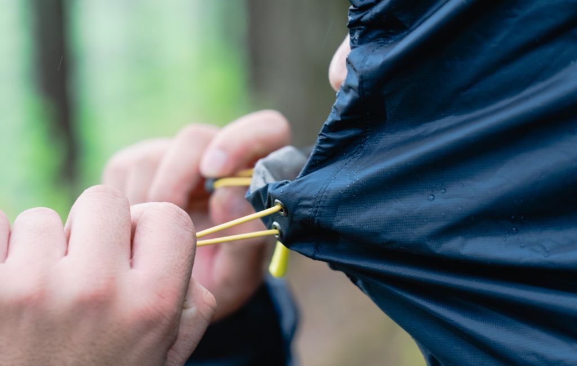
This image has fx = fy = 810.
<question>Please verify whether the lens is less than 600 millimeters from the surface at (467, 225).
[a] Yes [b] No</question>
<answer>a</answer>
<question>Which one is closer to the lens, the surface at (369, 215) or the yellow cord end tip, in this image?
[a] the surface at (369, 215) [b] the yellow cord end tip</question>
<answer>a</answer>
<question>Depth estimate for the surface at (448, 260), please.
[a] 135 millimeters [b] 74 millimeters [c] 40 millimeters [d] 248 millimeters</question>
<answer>d</answer>
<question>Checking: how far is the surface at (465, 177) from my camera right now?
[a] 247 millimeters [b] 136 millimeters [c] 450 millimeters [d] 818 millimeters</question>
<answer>a</answer>
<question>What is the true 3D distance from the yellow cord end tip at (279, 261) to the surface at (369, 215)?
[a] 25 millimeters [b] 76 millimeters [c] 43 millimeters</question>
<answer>b</answer>
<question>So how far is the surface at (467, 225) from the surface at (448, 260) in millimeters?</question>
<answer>12 millimeters</answer>
